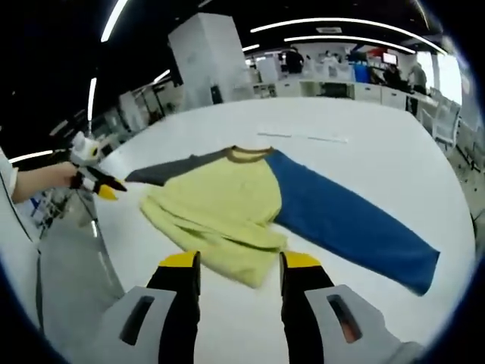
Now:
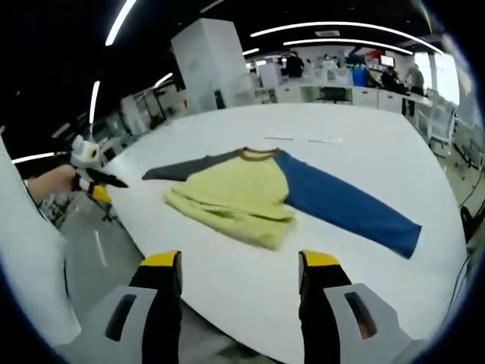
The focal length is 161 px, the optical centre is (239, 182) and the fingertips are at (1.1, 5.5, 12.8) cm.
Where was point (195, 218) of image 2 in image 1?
[167, 235]
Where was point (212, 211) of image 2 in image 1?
[184, 229]
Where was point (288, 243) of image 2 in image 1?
[273, 277]
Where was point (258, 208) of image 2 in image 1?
[240, 230]
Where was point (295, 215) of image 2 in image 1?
[286, 240]
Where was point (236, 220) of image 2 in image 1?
[211, 243]
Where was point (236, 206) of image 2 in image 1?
[214, 224]
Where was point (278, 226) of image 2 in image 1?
[262, 257]
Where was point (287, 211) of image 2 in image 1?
[277, 234]
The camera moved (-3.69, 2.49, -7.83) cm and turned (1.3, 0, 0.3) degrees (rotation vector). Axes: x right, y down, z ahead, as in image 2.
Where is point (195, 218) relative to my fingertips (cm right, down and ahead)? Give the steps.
Match in image 1: (167, 235)
Lens distortion: too large to triangulate
Depth by eye ≈ 35.6 cm
Right of the camera ≈ -10.3 cm
Down from the camera ≈ 8.3 cm
Offset = (right, down, depth) - fingertips = (-10.3, 8.3, 35.6) - (1.1, 5.5, 12.8) = (-11.4, 2.8, 22.8) cm
Between the fingers? no
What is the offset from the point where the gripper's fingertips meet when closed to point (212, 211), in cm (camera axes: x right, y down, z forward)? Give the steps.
Match in image 1: (184, 229)
Lens distortion: too large to triangulate
Depth by eye ≈ 35.1 cm
Right of the camera ≈ -6.1 cm
Down from the camera ≈ 6.5 cm
Offset = (right, down, depth) - fingertips = (-6.1, 6.5, 35.1) - (1.1, 5.5, 12.8) = (-7.2, 1.0, 22.3) cm
Between the fingers? no
